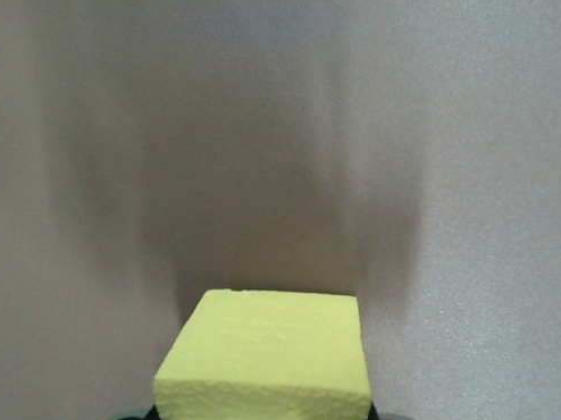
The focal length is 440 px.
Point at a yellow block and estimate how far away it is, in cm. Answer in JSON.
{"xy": [264, 393], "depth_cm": 11.3}
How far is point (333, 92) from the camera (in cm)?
15.5
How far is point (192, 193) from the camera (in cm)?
17.1
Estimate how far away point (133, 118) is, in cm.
16.7
